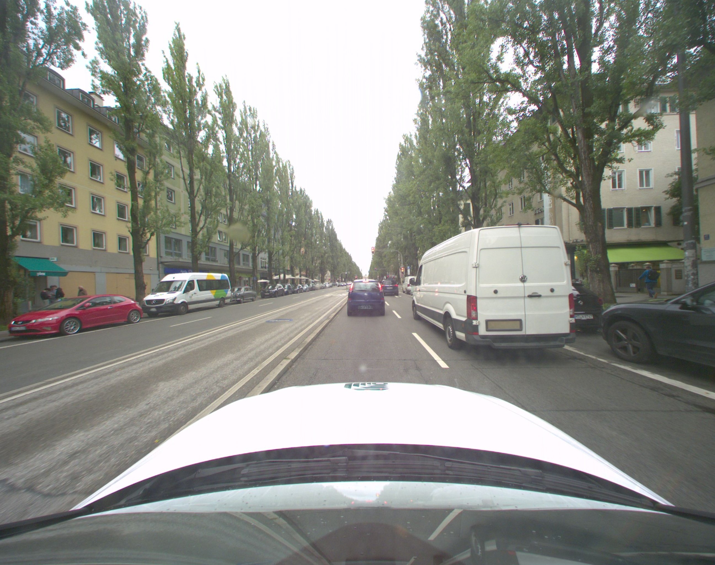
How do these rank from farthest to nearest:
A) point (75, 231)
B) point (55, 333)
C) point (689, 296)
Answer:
point (75, 231), point (55, 333), point (689, 296)

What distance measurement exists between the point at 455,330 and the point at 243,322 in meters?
7.74

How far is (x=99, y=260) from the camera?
73.4ft

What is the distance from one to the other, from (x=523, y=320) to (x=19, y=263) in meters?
20.4

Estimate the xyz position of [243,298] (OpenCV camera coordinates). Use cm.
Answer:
(-1071, 156, 2416)

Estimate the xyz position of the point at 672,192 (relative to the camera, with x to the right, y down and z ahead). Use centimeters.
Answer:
(2293, -644, 1978)

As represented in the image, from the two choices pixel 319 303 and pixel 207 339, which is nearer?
pixel 207 339

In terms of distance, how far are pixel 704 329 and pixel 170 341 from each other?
33.4 feet

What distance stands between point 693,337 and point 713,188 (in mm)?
15190

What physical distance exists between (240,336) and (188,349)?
1311mm

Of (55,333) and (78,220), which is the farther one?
(78,220)

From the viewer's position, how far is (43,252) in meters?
18.6

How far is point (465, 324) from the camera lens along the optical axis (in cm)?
505

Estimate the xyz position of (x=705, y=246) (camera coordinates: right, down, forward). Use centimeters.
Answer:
(1637, -162, 1277)

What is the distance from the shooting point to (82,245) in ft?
69.3

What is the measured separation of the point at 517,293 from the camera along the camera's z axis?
4.86 meters

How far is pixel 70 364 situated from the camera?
5.45 meters

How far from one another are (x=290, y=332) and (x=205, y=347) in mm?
2208

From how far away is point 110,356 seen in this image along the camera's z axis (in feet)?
19.5

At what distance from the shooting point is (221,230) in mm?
41441

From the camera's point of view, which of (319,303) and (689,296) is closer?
(689,296)

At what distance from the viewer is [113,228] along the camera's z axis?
2378cm

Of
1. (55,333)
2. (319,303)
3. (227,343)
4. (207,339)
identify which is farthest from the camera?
(319,303)
